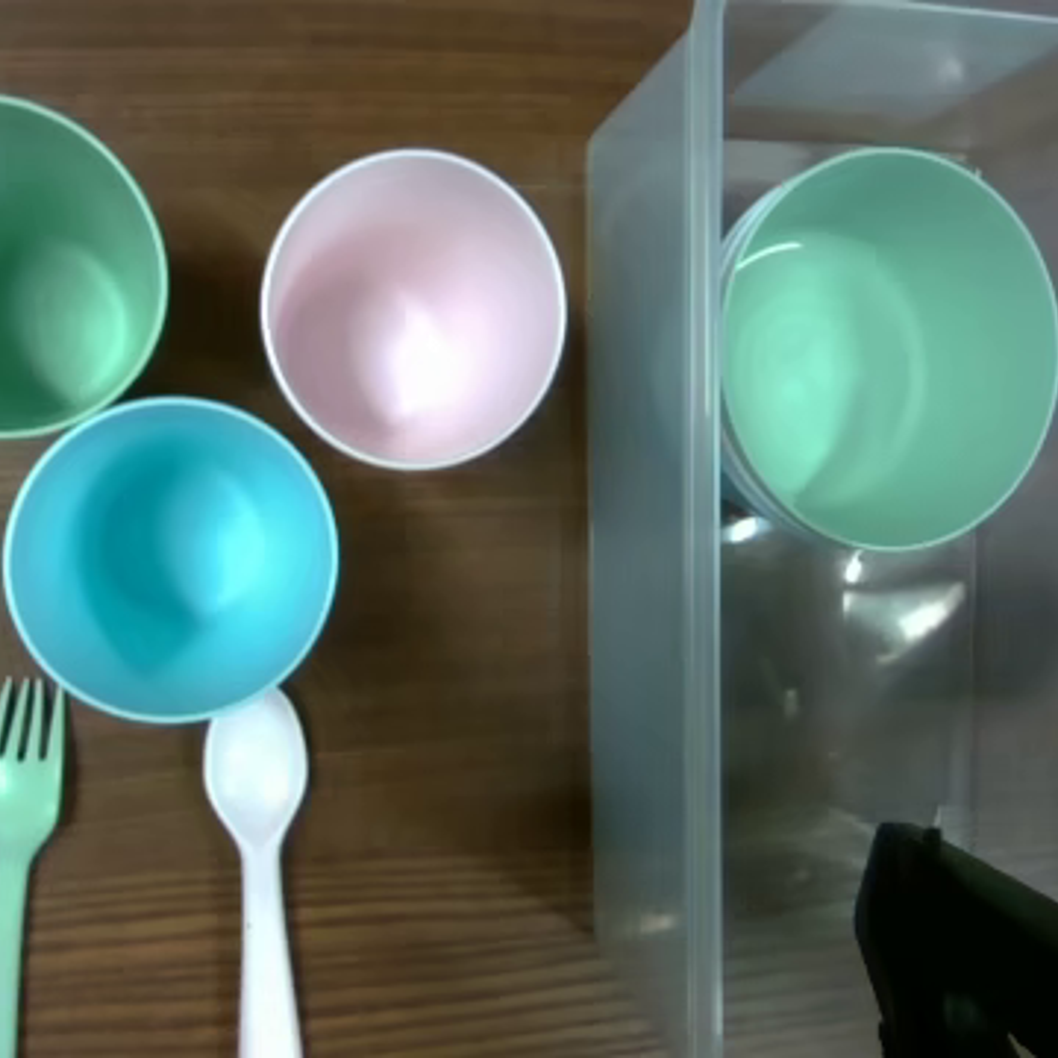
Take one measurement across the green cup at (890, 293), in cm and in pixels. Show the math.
True size ≈ 11.8 cm
Edge pixels: (890, 151), (890, 548)
Size in pixels = 548 - 151 = 397 px
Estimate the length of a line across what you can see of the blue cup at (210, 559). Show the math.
True size ≈ 7.6 cm
Edge pixels: (4, 559), (336, 559)
Size in pixels = 336 - 4 = 332 px
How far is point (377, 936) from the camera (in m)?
0.326
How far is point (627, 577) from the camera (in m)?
0.301
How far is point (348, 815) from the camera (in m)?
0.321
